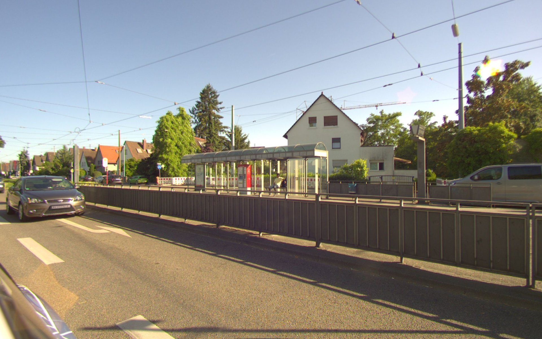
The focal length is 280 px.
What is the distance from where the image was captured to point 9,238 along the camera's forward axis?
6.60 m

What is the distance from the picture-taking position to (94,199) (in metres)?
12.4

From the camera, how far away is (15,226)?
8201mm

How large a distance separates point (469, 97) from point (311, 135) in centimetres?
1726

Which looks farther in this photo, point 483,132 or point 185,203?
point 483,132

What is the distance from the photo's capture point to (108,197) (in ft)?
37.6

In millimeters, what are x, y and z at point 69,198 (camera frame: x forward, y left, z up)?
(10131, 7119, -1046)

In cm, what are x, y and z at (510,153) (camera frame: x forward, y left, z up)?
(1824, -1579, 95)

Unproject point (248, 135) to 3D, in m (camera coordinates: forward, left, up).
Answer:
(65.13, 4.21, 7.46)

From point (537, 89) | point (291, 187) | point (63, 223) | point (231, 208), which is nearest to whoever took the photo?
point (231, 208)

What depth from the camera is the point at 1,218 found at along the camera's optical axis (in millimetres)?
10070

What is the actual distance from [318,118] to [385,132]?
23457mm

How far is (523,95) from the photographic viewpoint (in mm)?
36358

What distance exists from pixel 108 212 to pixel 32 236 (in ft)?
12.0

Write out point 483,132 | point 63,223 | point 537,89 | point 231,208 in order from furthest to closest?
1. point 537,89
2. point 483,132
3. point 63,223
4. point 231,208

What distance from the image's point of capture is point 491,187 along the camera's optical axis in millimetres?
12422

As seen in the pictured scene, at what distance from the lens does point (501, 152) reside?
59.7ft

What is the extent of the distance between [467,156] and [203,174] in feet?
62.9

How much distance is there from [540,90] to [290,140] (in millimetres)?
32872

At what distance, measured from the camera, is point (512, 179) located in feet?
39.5

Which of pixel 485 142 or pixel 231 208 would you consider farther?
pixel 485 142

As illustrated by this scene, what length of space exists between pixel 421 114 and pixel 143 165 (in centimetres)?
4652

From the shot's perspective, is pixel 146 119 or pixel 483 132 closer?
pixel 483 132
